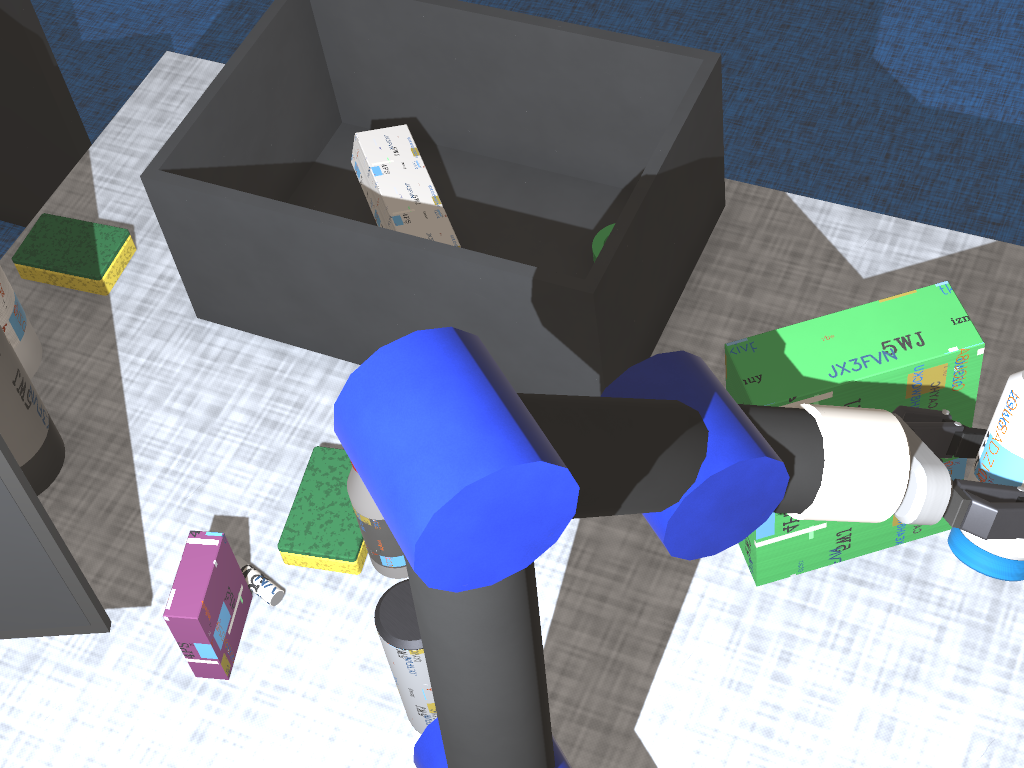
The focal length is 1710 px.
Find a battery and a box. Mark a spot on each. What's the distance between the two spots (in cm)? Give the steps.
Battery: pixel (260, 583), depth ~ 126.5 cm
Box: pixel (208, 605), depth ~ 118.4 cm
Difference in the image plane ~ 2.5 cm
Depth difference = 126.5 - 118.4 = 8.1 cm
Distance = sqrt(difference in the image plane**2 + depth difference**2) = sqrt(2.5**2 + 8.1**2) = 8.5 cm
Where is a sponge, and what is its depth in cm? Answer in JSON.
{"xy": [324, 518], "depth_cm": 128.1}
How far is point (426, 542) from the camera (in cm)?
70.9
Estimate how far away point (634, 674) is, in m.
1.199
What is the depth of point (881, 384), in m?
1.079
